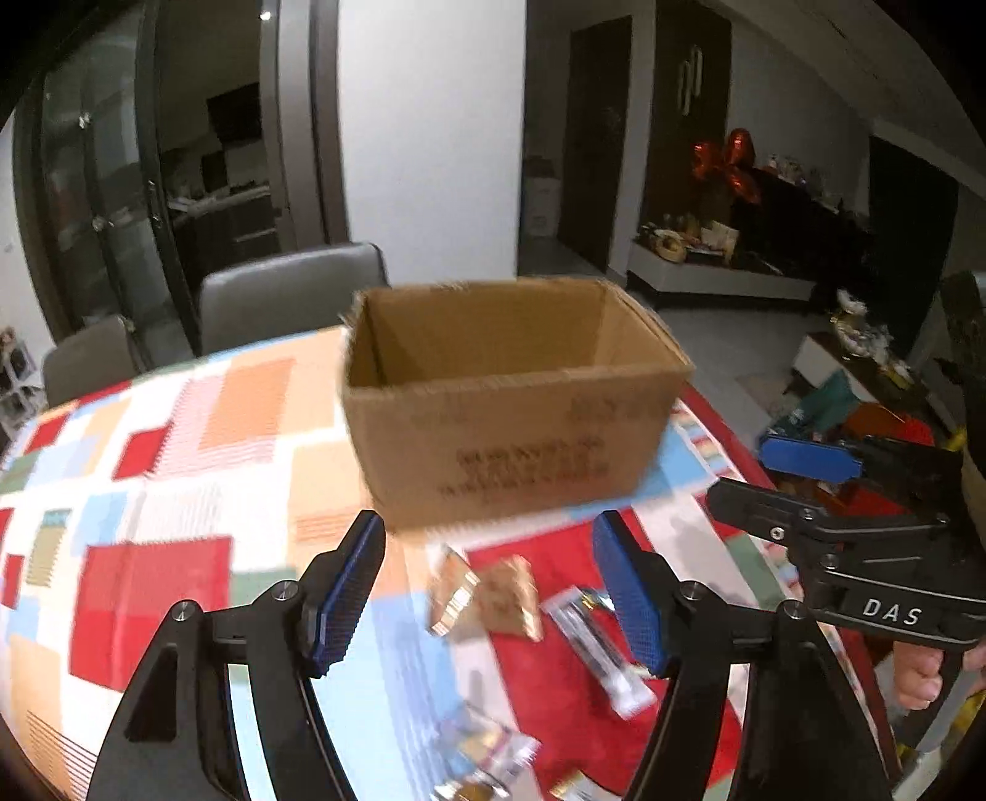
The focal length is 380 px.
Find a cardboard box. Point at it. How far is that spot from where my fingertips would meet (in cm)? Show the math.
Where the fingertips would meet: pixel (488, 517), depth ~ 13.1 cm
Cardboard box: pixel (501, 398), depth ~ 22.0 cm
Forward = object depth - fingertip depth = 22.0 - 13.1 = 8.9 cm
Right of the fingertips ~ 0.8 cm
Down from the fingertips ~ -4.6 cm
Straight-line distance = sqrt(forward**2 + right**2 + down**2) = sqrt(8.9**2 + 0.8**2 + (-4.6)**2) = 10.1 cm
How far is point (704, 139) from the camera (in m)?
1.67
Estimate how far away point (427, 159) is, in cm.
101.7
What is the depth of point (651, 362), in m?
0.29
